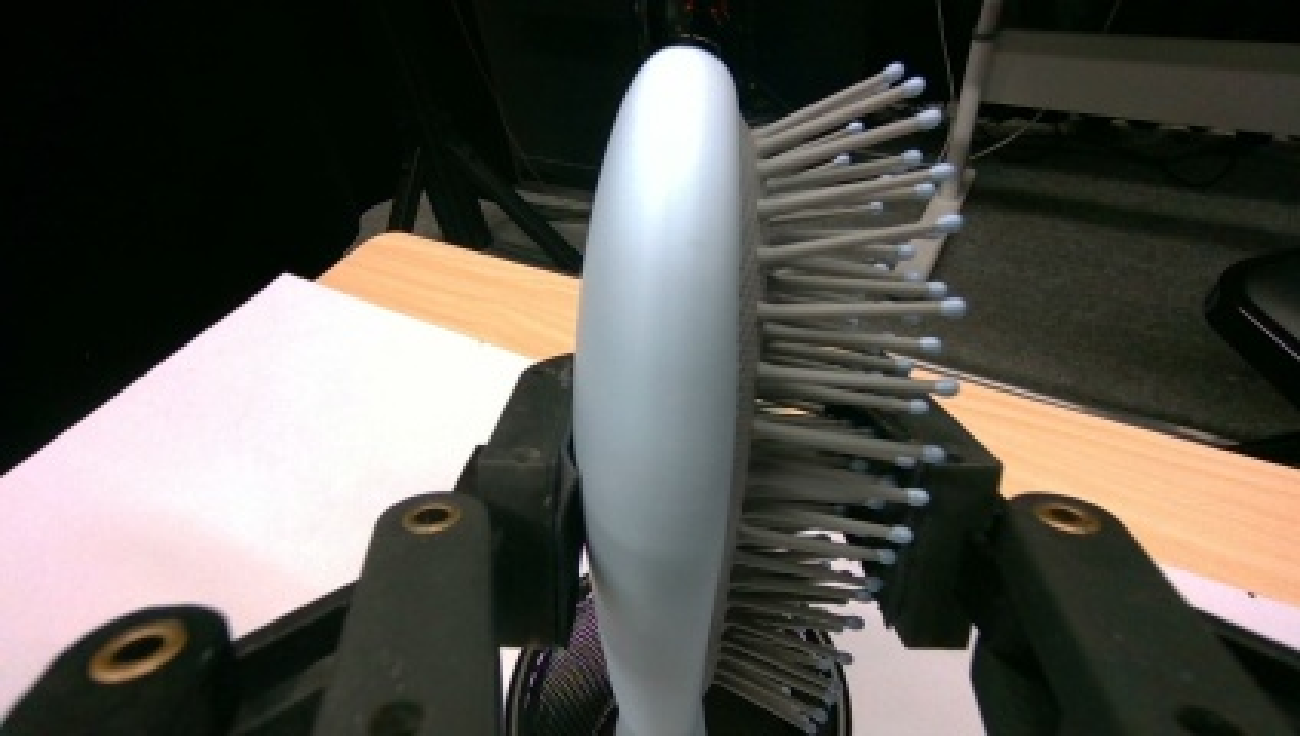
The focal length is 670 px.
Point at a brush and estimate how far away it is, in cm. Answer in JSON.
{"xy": [697, 418], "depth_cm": 6.8}
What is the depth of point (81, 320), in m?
0.98
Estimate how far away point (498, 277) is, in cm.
51.3
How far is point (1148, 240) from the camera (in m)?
1.41
